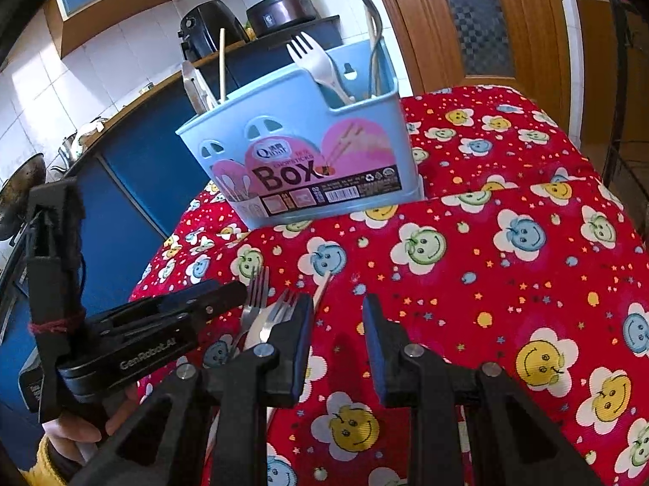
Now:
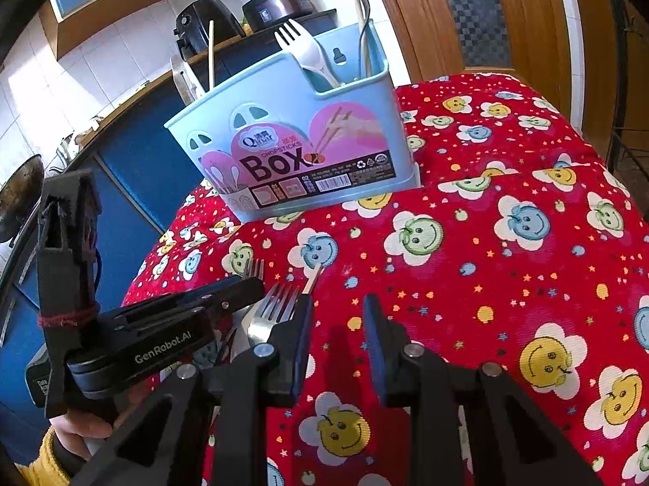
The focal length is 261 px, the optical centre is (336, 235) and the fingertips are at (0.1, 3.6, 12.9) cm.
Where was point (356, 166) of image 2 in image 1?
[365, 179]
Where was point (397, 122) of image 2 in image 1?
[405, 138]
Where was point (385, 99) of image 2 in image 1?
[395, 117]
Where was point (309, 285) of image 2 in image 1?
[320, 292]
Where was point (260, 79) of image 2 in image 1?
[276, 93]
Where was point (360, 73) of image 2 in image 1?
[370, 89]
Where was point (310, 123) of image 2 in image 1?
[322, 137]
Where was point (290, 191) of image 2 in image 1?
[300, 201]
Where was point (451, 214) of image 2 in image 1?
[453, 226]
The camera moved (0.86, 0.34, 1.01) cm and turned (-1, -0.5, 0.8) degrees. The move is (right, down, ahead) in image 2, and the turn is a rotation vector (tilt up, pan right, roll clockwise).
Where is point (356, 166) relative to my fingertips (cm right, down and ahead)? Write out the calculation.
Match in image 1: (365, 179)
Lens distortion: small
With the camera's turn undone = (365, 179) rotated by (1, 0.5, -0.8) degrees = (367, 174)
Parallax in x = 367 - 356 = 11 px
Pixels from centre = 367 - 336 = 31 px
Depth = (focal length · move right - pixels from centre · move ahead) / parallax = (261 · 0.86 - 31 · 1.01) / 11 = (224.46 - 31.31) / 11 = 193.15 / 11 = 17.6 cm
Right of the camera ≈ 1.4 cm
Down from the camera ≈ -4.8 cm
Offset = (right, down, depth) - fingertips = (1.4, -4.8, 17.6) - (0.1, 3.6, 12.9) = (1.3, -8.4, 4.7) cm
Between the fingers? no
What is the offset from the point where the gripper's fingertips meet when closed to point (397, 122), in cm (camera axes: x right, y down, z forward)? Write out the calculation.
Match in image 1: (405, 138)
Lens distortion: small
With the camera's turn undone = (405, 138) rotated by (1, 0.5, -0.8) degrees = (407, 132)
Parallax in x = 407 - 397 = 10 px
Pixels from centre = 407 - 336 = 71 px
Depth = (focal length · move right - pixels from centre · move ahead) / parallax = (261 · 0.86 - 71 · 1.01) / 10 = (224.46 - 71.71) / 10 = 152.75 / 10 = 15.3 cm
Right of the camera ≈ 3.9 cm
Down from the camera ≈ -7.2 cm
Offset = (right, down, depth) - fingertips = (3.9, -7.2, 15.3) - (0.1, 3.6, 12.9) = (3.8, -10.8, 2.4) cm
Between the fingers? no
